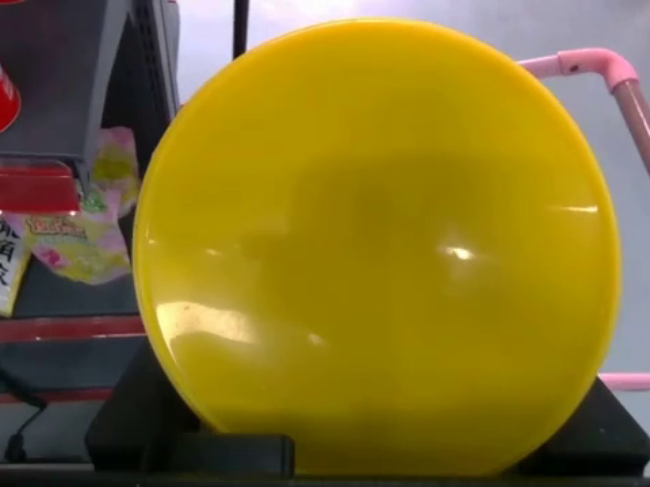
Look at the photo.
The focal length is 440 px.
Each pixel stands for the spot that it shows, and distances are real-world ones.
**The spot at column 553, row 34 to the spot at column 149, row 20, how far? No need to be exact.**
217 centimetres

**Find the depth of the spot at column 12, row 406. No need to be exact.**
102 centimetres

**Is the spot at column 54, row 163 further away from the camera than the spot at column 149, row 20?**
No

